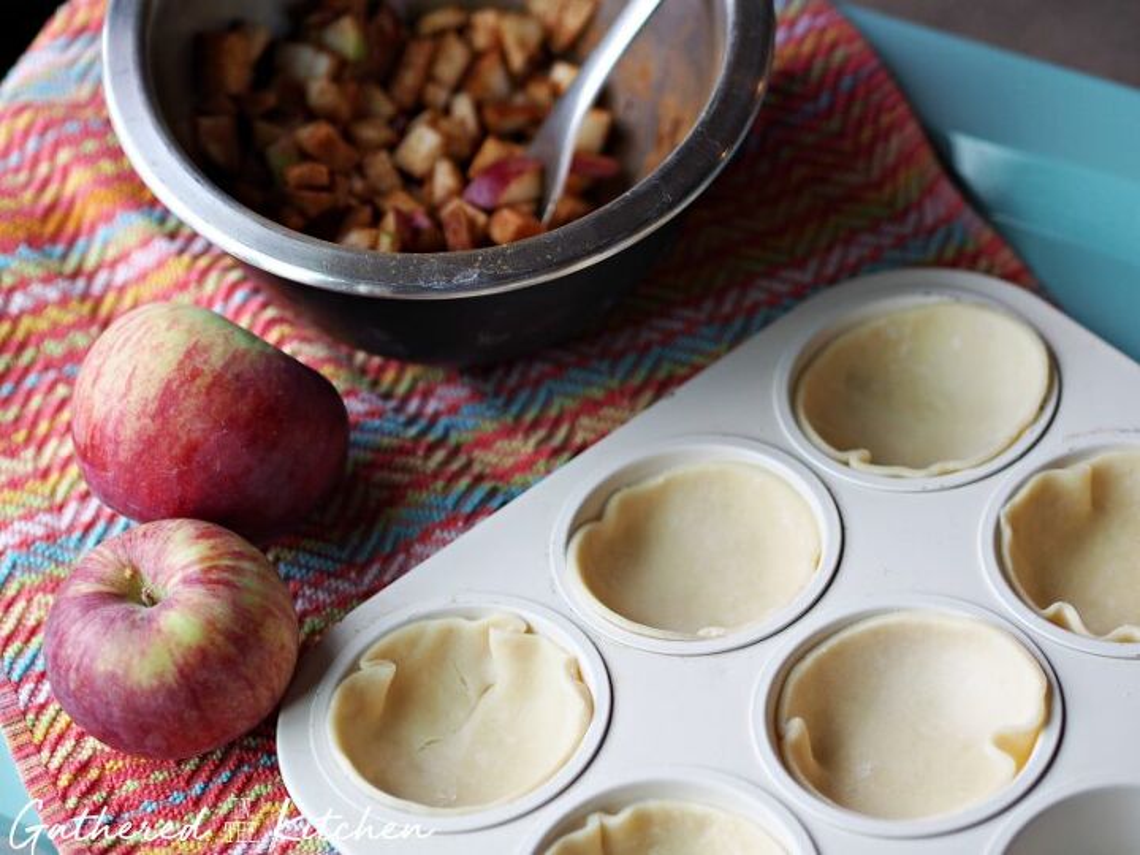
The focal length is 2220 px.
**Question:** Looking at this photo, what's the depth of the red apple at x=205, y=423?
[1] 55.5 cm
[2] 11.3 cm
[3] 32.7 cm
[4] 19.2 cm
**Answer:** [1]

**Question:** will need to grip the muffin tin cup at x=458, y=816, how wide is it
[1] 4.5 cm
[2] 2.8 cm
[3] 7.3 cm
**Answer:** [3]

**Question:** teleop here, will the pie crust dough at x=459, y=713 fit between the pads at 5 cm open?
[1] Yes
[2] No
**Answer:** [2]

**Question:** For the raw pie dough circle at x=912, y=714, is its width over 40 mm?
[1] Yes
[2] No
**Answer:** [1]

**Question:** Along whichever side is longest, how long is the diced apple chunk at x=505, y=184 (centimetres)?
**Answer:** 2.3 cm.

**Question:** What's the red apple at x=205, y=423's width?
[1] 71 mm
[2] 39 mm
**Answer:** [1]

